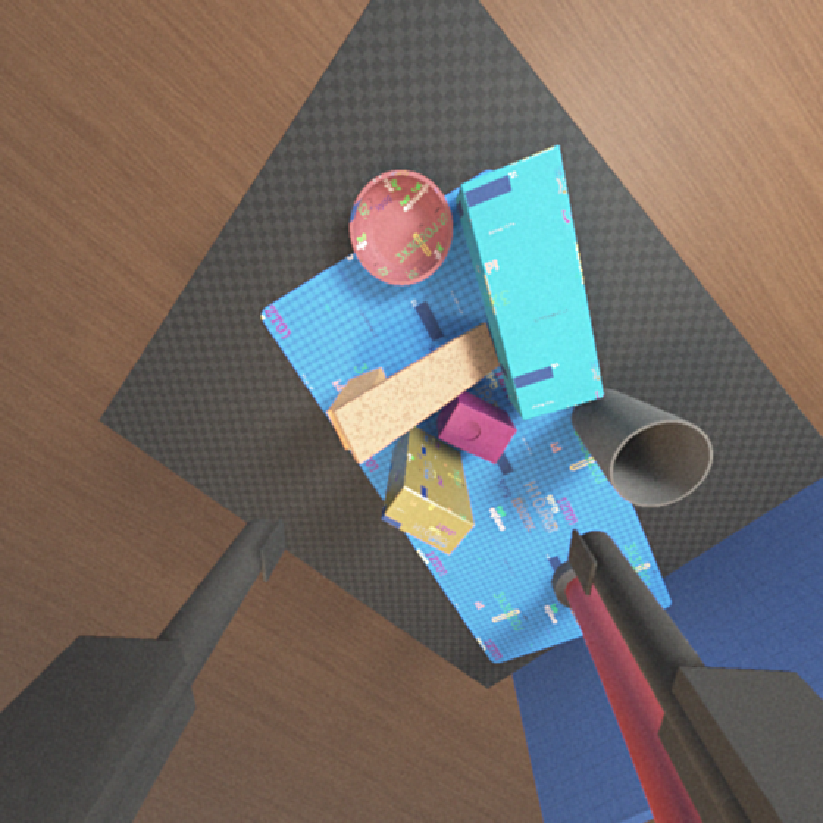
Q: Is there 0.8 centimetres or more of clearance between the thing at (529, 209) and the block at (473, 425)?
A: yes
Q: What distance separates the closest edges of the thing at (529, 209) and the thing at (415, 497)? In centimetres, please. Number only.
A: 9.6
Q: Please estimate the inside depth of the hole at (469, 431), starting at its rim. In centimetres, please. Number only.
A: 0.4
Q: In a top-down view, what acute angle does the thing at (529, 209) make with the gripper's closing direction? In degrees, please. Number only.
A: 70
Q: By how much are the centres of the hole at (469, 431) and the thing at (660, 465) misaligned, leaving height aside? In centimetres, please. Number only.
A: 17.2
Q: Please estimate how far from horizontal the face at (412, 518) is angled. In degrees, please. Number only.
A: 0
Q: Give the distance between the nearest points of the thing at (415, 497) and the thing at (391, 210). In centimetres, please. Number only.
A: 17.2
